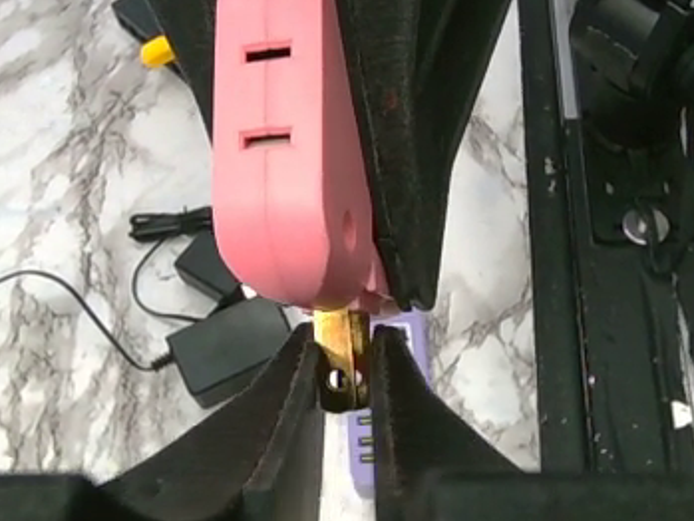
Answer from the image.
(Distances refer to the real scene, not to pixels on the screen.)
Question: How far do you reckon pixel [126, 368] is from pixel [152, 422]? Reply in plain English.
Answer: Roughly 0.043 m in a straight line.

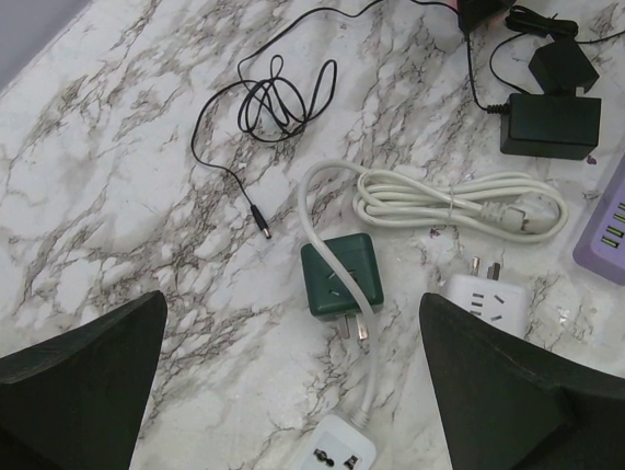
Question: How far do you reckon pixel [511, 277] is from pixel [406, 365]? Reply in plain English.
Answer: Roughly 0.116 m in a straight line.

